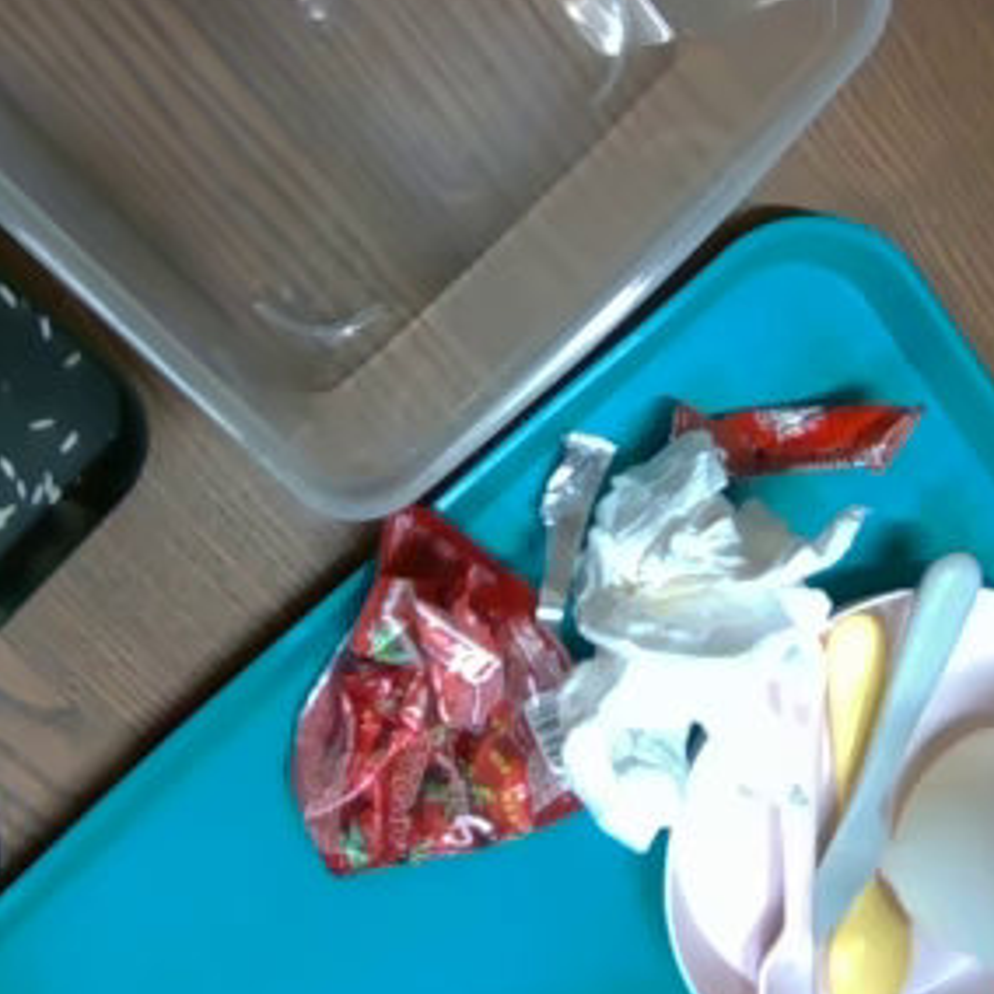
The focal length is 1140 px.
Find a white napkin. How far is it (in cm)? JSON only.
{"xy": [694, 603], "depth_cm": 33.2}
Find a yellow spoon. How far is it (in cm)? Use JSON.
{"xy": [866, 953], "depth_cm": 41.3}
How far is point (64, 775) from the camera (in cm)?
34.2
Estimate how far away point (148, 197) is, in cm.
32.2
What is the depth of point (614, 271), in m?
0.267
